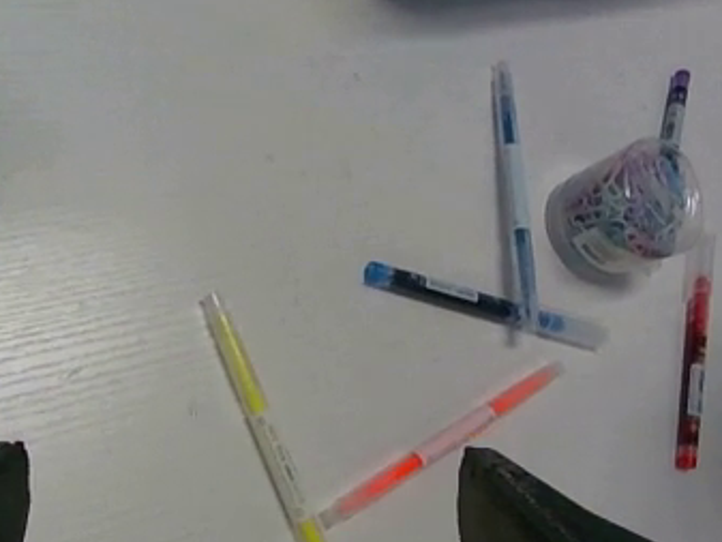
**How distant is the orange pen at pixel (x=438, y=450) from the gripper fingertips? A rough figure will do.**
My estimate: 248 mm.

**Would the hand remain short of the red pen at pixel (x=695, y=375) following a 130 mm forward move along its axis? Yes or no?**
yes

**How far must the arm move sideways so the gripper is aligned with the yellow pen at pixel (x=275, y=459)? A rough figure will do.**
Looks like 7 mm right.

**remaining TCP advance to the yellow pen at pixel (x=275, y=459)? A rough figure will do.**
110 mm ahead.

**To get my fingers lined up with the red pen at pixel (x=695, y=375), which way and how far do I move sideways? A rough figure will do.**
That's 238 mm right.

